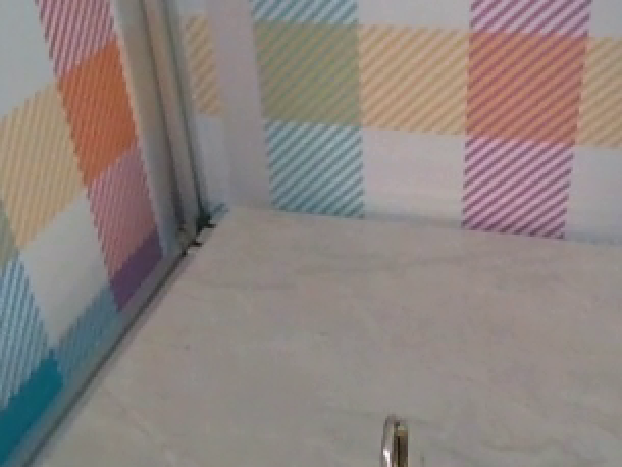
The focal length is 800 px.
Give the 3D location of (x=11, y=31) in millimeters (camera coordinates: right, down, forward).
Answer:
(-187, -127, 527)

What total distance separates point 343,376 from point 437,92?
243mm

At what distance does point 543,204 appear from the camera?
65.6cm

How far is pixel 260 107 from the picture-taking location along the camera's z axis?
2.266 feet

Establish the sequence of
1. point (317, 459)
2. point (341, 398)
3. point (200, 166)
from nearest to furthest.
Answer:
point (317, 459) < point (341, 398) < point (200, 166)

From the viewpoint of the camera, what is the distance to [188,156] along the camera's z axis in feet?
2.386

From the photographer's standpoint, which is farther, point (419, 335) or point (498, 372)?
point (419, 335)

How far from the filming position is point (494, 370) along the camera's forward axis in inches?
20.71

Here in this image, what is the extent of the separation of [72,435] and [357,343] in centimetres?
19.5

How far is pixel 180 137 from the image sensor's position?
0.715 meters

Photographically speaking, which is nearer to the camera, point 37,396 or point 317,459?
point 317,459

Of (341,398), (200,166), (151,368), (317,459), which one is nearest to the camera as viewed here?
(317,459)

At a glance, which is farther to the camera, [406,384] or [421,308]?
[421,308]

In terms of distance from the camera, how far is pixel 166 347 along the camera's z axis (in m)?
0.575

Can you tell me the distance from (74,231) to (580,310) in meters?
0.380

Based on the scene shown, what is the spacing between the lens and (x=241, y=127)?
707 millimetres

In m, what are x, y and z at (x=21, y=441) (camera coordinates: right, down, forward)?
(-0.201, 0.146, 0.573)

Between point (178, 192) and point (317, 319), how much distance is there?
0.726 feet

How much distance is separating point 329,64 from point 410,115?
77mm

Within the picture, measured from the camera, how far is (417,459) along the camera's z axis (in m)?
0.469

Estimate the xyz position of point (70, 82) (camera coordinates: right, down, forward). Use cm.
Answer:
(-17.0, -10.7, 59.4)

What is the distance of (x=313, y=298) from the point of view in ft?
2.001

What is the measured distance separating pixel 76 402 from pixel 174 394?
0.079 m
